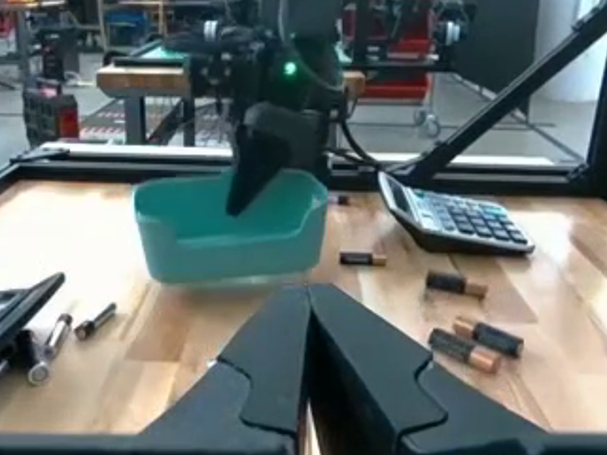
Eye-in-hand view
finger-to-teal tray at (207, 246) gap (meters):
0.369
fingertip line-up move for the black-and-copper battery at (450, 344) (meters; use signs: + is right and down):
[0.125, 0.182]
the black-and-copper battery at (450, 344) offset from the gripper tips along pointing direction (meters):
0.273
